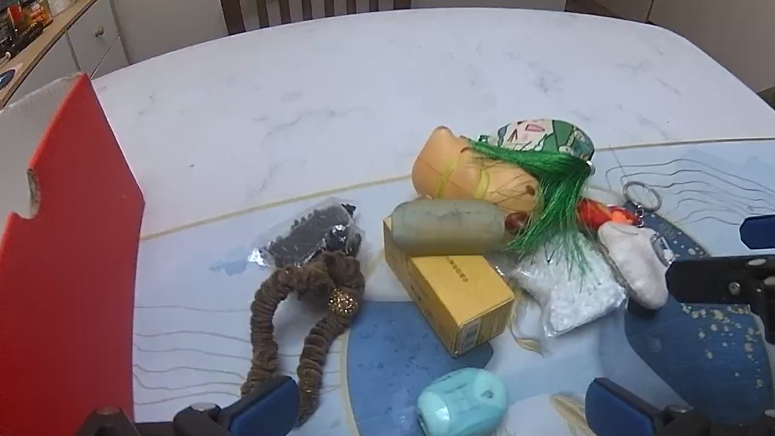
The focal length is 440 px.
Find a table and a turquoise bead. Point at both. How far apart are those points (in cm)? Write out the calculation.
Table: pixel (348, 75), depth ≈ 35.1 cm
Turquoise bead: pixel (462, 407), depth ≈ 17.0 cm
Offset across the image ≈ 24.6 cm
Depth offset = 35.1 - 17.0 = 18.1 cm
Straight-line distance = √(offset across the image² + depth offset²) = √(24.6² + 18.1²) = 30.5 cm
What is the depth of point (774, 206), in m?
0.301
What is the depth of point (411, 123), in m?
0.313
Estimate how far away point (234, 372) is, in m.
0.192
